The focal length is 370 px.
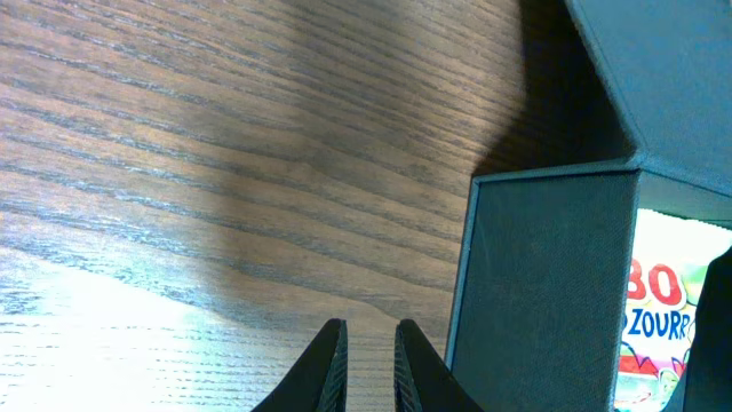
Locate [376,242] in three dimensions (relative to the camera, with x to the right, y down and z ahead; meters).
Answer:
(0.003, 0.016, 0.167)

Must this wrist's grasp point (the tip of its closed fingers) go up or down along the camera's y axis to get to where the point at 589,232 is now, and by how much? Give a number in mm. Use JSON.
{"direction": "up", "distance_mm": 25}

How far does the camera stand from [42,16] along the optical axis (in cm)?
12.2

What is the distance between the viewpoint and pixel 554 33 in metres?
0.205

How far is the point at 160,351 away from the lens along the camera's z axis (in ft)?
0.447

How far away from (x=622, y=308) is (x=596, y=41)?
0.092m

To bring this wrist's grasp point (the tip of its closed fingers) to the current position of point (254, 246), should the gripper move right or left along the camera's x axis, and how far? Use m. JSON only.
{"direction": "left", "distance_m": 0.045}

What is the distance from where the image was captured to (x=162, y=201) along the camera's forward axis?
5.34 inches

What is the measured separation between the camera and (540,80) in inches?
7.95

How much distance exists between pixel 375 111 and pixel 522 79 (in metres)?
0.088

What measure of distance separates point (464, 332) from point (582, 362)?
0.061 meters

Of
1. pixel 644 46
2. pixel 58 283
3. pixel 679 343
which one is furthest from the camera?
pixel 679 343

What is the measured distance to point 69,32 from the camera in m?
0.124

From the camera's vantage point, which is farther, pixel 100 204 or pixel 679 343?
pixel 679 343

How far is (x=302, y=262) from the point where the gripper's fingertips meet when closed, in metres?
0.067

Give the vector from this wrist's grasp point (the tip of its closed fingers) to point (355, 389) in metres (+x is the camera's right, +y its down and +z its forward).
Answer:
(-0.005, 0.048, 0.070)

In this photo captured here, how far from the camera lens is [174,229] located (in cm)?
13.7

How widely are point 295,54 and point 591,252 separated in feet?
0.439

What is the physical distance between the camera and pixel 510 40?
194 mm

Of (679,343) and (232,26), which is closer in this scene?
(232,26)

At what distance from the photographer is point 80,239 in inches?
4.98

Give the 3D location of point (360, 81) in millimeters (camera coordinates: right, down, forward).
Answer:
(-4, -55, 163)

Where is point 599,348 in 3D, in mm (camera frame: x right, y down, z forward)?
(72, 44, 115)

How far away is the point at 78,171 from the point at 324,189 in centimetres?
8.7

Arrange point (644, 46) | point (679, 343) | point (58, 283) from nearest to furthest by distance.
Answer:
point (58, 283), point (644, 46), point (679, 343)

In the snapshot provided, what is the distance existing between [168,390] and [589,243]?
0.526 ft
